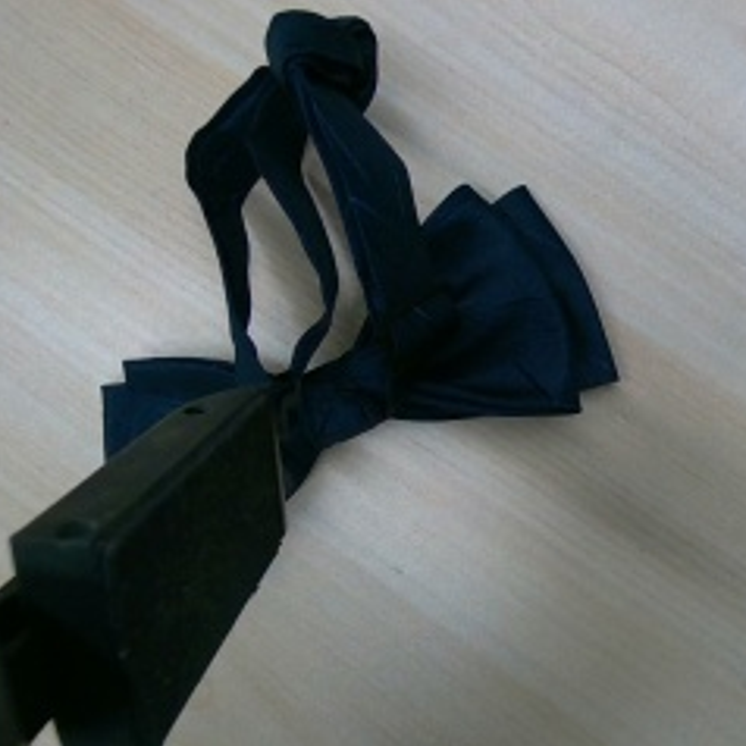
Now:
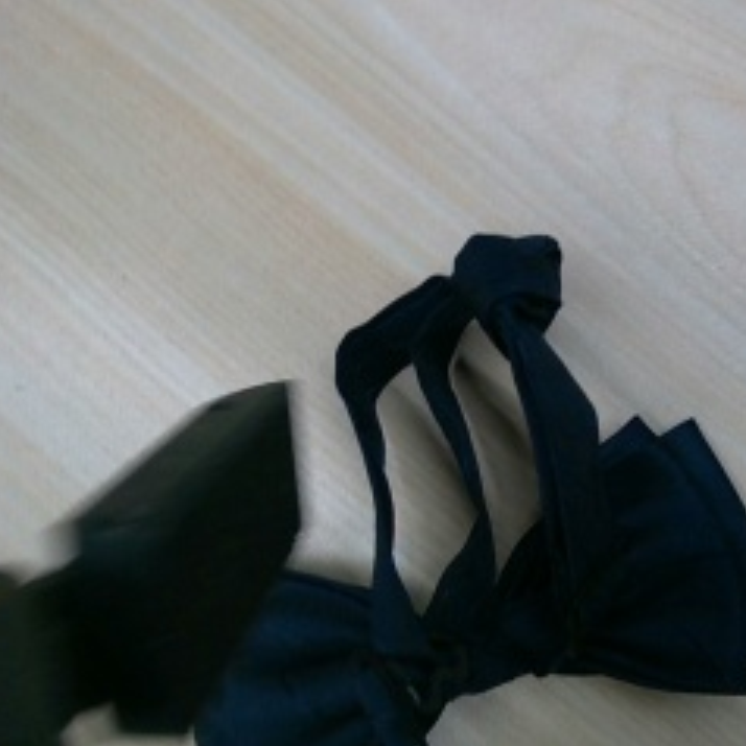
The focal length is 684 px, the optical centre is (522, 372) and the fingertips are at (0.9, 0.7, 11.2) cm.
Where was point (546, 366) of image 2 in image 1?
[347, 123]
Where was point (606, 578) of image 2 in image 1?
[428, 315]
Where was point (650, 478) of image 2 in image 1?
[479, 238]
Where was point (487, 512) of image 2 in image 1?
[337, 284]
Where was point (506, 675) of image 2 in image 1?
[361, 419]
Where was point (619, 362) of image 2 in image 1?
[455, 144]
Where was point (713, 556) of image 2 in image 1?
[538, 300]
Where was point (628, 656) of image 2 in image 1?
[462, 389]
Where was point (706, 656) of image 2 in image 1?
[536, 384]
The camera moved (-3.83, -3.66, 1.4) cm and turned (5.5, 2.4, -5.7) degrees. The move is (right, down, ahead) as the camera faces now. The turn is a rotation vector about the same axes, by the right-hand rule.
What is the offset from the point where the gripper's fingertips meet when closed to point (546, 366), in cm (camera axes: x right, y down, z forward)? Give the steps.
In image 1: (347, 123)
Lens distortion: small
Without the rotation = (347, 123) rotated by (-5.5, -2.4, 5.7) degrees = (344, 176)
Parallax in x = 344 − 546 = -202 px
Pixels from centre = 344 − 522 = -178 px
Depth = (focal length × move right − pixels from centre × move ahead) / parallax = (684 × (-3.83) − (-178) × 1.4) / (-202) = (-2619.72 − (-249.2)) / (-202) = -2370.52 / (-202) = 11.7 cm
Right of the camera = (x − centre x) × depth / focal length = (546 − 522) × 11.7 / 684 = 0.4 cm
Down from the camera = (y − centre y) × depth / focal length = (366 − 372) × 11.7 / 684 = -0.1 cm
From the fingertips = (right, down, depth) − fingertips = (0.4, -0.1, 11.7) − (0.9, 0.7, 11.2) = (-0.5, -0.8, 0.5) cm
Would the fingertips close on that exact spot? maybe
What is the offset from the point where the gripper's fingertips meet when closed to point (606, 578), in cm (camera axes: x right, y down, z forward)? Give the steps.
In image 1: (428, 315)
Lens distortion: small
Without the rotation = (428, 315) rotated by (-5.5, -2.4, 5.7) degrees = (402, 370)
Parallax in y = 370 − 578 = -208 px
Pixels from centre = 370 − 372 = -2 px
Depth = (focal length × move down − pixels from centre × move ahead) / parallax = (684 × (-3.66) − (-2) × 1.4) / (-208) = (-2503.44 − (-2.8)) / (-208) = -2500.64 / (-208) = 12.0 cm
Right of the camera = (x − centre x) × depth / focal length = (606 − 522) × 12.0 / 684 = 1.5 cm
Down from the camera = (y − centre y) × depth / focal length = (578 − 372) × 12.0 / 684 = 3.6 cm
From the fingertips = (right, down, depth) − fingertips = (1.5, 3.6, 12.0) − (0.9, 0.7, 11.2) = (0.6, 2.9, 0.8) cm
Would the fingertips close on that exact spot? no
